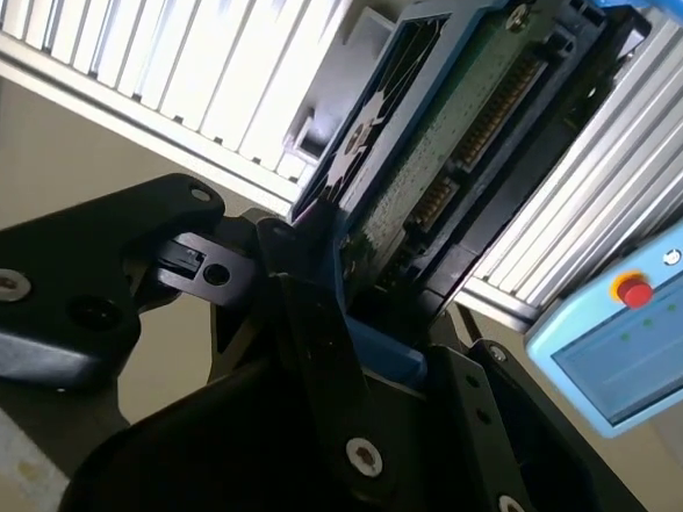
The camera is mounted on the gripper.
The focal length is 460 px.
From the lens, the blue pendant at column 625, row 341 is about 51.3 cm away.
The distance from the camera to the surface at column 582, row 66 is 9.7 cm.
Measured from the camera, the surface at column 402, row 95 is 15.0 cm away.
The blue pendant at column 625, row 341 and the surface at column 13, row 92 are 145.6 cm apart.
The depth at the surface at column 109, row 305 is 7.3 cm.
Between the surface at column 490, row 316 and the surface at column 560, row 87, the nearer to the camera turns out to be the surface at column 560, row 87.
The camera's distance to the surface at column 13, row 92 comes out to 118.3 cm.
